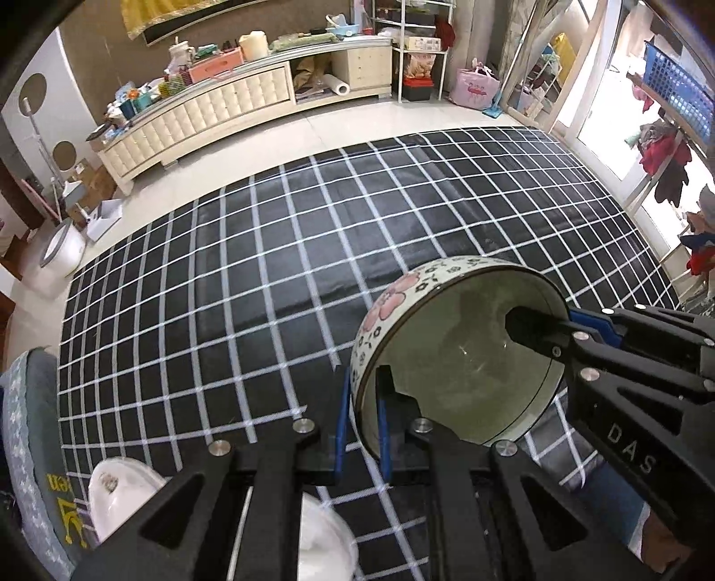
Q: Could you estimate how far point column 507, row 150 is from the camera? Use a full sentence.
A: From the viewpoint of this photo, point column 507, row 150 is 16.1 in away.
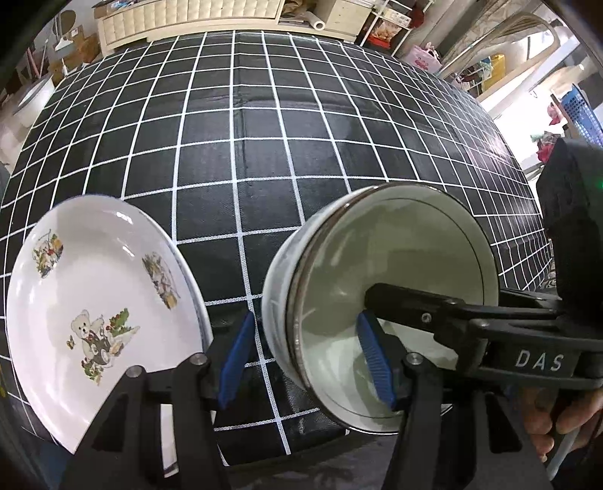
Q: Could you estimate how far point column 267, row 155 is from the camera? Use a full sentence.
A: From the viewpoint of this photo, point column 267, row 155 is 7.5 in away.
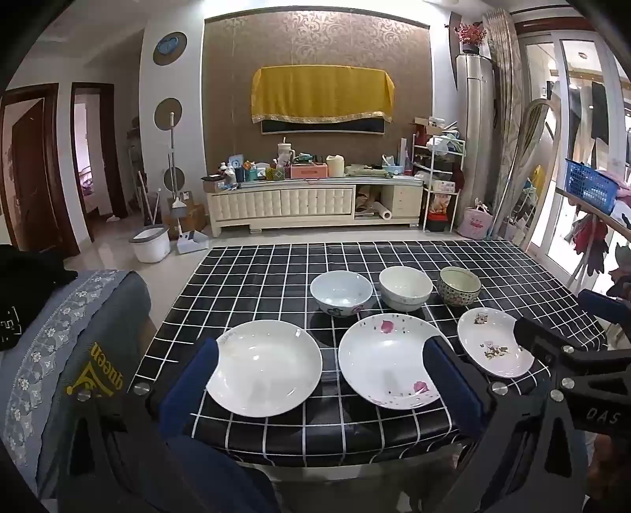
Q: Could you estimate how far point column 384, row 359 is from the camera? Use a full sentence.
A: From the viewpoint of this photo, point column 384, row 359 is 14.0 in away.
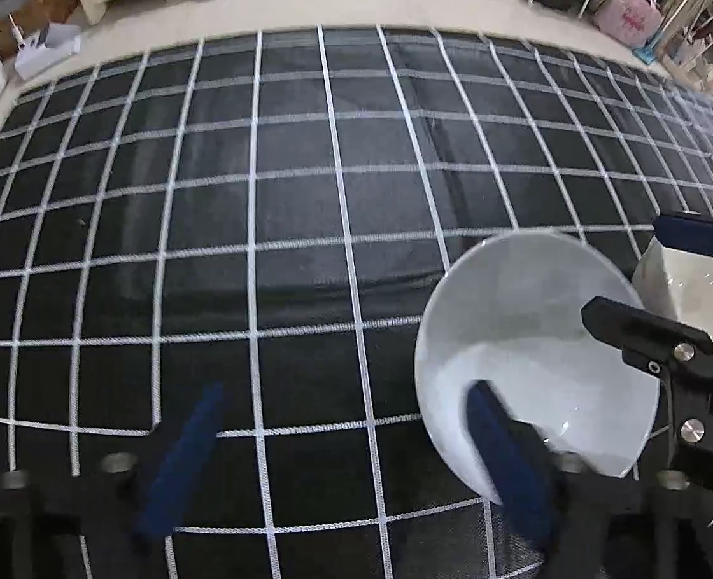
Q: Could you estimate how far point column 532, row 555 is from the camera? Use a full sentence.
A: From the viewpoint of this photo, point column 532, row 555 is 5.8 in away.
